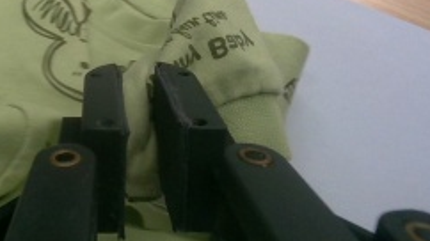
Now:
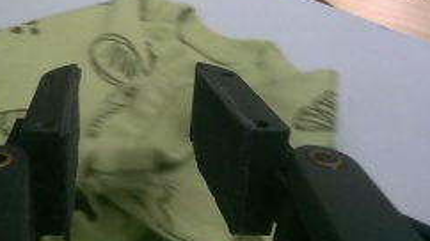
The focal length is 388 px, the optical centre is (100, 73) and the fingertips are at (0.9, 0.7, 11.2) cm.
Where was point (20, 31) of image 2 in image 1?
out of view
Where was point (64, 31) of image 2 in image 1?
out of view
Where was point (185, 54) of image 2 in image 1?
[121, 8]
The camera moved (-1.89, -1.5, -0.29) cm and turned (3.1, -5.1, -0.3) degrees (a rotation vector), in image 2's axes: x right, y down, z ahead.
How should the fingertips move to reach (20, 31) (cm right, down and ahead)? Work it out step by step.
Match in image 1: out of view, so can't triangulate
Depth by eye ≈ 24.0 cm
Right of the camera = (x − centre x) × depth / focal length = (20 − 100) × 24.0 / 388 = -4.9 cm
Down from the camera = (y − centre y) × depth / focal length = (31 − 73) × 24.0 / 388 = -2.6 cm
Offset = (right, down, depth) − fingertips = (-4.9, -2.6, 24.0) − (0.9, 0.7, 11.2) = (-5.8, -3.3, 12.8) cm
Between the fingers? no
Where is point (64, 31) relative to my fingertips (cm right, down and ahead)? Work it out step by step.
Match in image 1: out of view, so can't triangulate
Depth by eye ≈ 25.2 cm
Right of the camera = (x − centre x) × depth / focal length = (64 − 100) × 25.2 / 388 = -2.3 cm
Down from the camera = (y − centre y) × depth / focal length = (31 − 73) × 25.2 / 388 = -2.7 cm
Offset = (right, down, depth) − fingertips = (-2.3, -2.7, 25.2) − (0.9, 0.7, 11.2) = (-3.2, -3.4, 14.0) cm
Between the fingers? no
